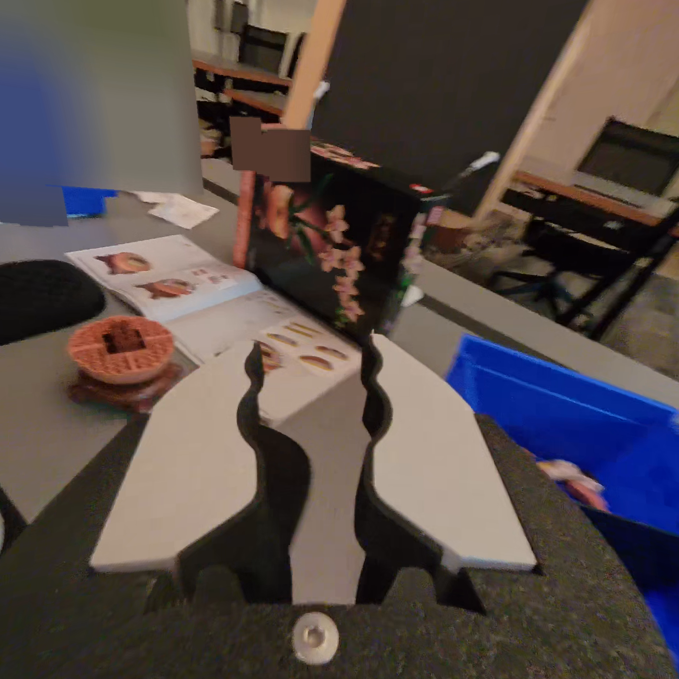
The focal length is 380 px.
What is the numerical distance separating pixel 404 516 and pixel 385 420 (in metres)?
0.027

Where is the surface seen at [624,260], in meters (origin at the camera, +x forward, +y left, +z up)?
(1.429, -0.987, 0.260)

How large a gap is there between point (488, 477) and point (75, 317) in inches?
17.81

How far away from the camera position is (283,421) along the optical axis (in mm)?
365

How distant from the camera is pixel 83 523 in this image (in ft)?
0.203

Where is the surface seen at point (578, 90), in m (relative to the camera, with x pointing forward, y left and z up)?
(5.288, -2.952, 3.040)

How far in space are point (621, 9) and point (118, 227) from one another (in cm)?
672.1

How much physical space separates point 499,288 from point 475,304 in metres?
2.105

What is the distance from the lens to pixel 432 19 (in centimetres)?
48.9

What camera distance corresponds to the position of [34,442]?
279 mm

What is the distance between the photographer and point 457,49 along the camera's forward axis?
0.478 m

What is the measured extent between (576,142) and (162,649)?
6.597 m

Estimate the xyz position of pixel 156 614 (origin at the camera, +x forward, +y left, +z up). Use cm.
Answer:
(4.7, 2.5, -3.7)

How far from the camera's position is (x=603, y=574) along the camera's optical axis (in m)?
0.059

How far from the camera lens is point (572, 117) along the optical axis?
5.340 m

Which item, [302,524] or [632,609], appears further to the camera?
[302,524]

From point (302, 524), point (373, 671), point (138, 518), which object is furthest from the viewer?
point (302, 524)

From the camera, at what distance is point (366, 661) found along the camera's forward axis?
0.044 m

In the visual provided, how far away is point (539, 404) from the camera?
0.383 m

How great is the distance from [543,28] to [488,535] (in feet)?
1.776

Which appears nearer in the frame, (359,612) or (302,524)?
(359,612)

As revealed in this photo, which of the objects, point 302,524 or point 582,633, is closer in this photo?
point 582,633

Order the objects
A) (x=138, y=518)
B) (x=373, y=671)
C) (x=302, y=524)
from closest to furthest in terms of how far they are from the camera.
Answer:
(x=373, y=671), (x=138, y=518), (x=302, y=524)
